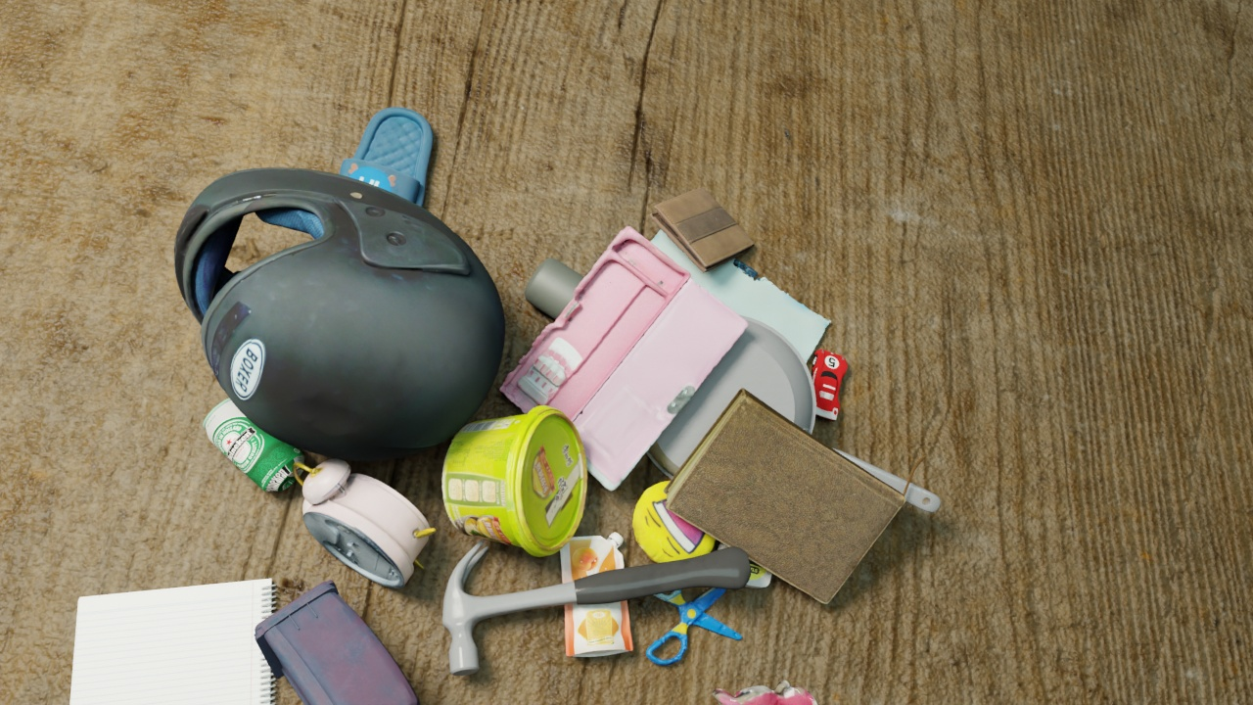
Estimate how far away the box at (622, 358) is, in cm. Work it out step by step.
Endpoints: (724, 304), (588, 471)
True size ~ 23.0 cm
Size in pixels = sqrt((724 - 588)**2 + (471 - 304)**2) = 215 px
Focal length ~ 900 px
Depth = focal length * true size / size in pixels = 900 * 23.0 / 215 = 96.3 cm
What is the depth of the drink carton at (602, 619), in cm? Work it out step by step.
Endpoints: (591, 535), (601, 656)
True size ~ 12.6 cm
Size in pixels = sqrt((601 - 591)**2 + (656 - 535)**2) = 121 px
Depth = focal length * true size / size in pixels = 900 * 12.6 / 121 = 93.7 cm
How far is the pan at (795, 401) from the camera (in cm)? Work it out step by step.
Endpoints: (723, 358), (934, 512)
True size ~ 28.2 cm
Size in pixels = sqrt((934 - 723)**2 + (512 - 358)**2) = 261 px
Depth = focal length * true size / size in pixels = 900 * 28.2 / 261 = 97.2 cm
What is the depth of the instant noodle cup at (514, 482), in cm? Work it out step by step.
Endpoints: (540, 406), (540, 557)
True size ~ 15.1 cm
Size in pixels = 557 - 406 = 151 px
Depth = focal length * true size / size in pixels = 900 * 15.1 / 151 = 90.0 cm
